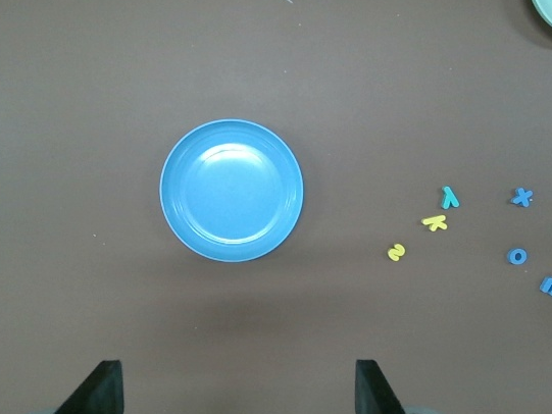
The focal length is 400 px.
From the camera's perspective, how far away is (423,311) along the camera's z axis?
597 millimetres

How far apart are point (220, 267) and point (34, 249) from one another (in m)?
0.27

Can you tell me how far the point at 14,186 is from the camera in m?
0.55

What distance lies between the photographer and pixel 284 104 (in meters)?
0.56

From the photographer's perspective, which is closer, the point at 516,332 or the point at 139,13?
the point at 139,13

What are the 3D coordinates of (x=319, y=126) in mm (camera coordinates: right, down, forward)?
(62, -113, 564)

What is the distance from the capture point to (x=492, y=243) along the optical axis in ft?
1.94

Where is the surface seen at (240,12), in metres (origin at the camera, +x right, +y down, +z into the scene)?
(-0.049, -0.265, 0.544)

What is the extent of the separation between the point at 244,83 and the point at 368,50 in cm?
17.8

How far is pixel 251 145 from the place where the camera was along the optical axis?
555 mm

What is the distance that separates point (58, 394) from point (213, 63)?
546 millimetres

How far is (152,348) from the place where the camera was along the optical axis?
58.4 centimetres

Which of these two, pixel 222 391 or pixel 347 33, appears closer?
pixel 347 33

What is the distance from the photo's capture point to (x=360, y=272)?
587 mm

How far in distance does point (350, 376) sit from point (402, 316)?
122 mm

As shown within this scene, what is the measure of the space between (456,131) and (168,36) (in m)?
0.42

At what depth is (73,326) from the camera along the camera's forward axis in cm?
57.6

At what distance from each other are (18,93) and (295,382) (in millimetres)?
581

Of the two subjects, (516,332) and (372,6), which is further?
(516,332)

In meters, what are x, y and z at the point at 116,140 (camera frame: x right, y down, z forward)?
(-0.224, -0.094, 0.553)

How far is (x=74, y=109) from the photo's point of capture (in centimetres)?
54.6
